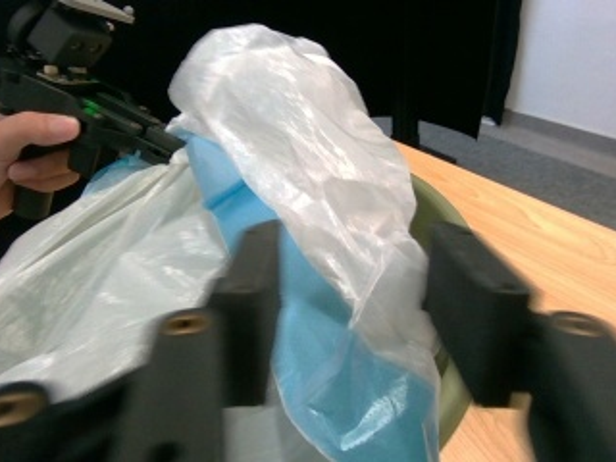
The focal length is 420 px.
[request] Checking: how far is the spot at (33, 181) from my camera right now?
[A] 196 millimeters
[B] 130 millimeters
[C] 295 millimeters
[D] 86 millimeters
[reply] [C]
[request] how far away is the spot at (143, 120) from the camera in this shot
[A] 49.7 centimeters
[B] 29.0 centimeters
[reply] [B]
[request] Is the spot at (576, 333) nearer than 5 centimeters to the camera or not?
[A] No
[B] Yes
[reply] [A]
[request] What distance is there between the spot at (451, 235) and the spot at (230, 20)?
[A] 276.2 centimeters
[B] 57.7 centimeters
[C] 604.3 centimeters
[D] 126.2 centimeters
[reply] [D]
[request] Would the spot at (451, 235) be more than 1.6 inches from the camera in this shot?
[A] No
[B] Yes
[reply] [B]
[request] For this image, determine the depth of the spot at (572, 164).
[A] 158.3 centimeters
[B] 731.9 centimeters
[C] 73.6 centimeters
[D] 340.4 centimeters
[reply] [A]
